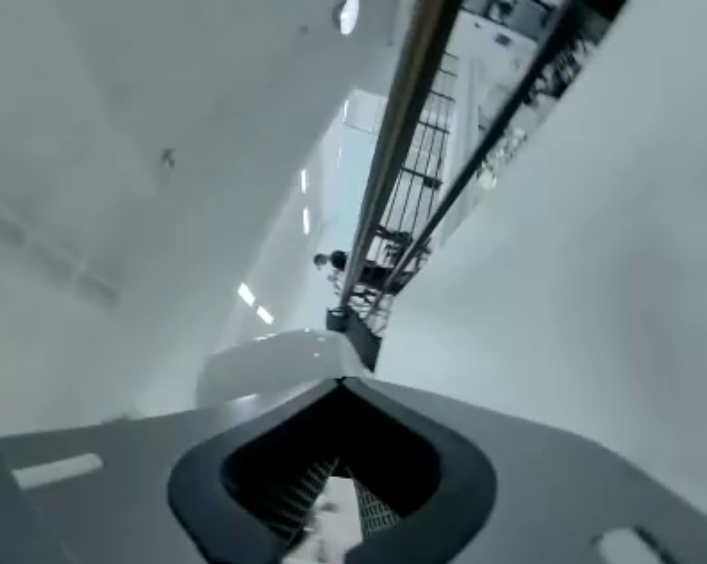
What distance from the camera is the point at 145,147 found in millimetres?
2018

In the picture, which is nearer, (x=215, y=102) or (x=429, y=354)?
(x=429, y=354)

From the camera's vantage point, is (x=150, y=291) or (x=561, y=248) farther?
(x=150, y=291)

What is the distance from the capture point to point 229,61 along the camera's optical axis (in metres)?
2.390

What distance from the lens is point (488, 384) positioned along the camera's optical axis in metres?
0.327

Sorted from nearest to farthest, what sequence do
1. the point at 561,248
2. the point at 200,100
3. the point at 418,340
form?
1. the point at 561,248
2. the point at 418,340
3. the point at 200,100

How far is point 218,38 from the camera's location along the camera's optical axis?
6.793 ft

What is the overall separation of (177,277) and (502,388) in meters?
3.020

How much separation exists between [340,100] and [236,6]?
1.946 m

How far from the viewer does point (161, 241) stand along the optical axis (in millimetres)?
2452

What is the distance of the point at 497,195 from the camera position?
458 mm

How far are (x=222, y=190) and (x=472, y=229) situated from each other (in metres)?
2.978

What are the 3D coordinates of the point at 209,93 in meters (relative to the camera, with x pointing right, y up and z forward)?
(-1.643, 2.117, 2.409)

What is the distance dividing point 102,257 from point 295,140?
2613 mm

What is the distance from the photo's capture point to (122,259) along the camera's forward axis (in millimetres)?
2279

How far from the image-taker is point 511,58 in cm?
411.1

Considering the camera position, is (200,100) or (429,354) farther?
(200,100)

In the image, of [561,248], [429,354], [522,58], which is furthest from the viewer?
[522,58]

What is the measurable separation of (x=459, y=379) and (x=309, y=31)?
4.990 metres

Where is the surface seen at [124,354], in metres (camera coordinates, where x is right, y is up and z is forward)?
(-2.363, -0.816, 2.285)

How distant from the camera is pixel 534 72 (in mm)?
344

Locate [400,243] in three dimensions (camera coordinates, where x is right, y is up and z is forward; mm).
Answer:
(594, 475, 3333)

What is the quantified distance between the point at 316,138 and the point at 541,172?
351.8 centimetres
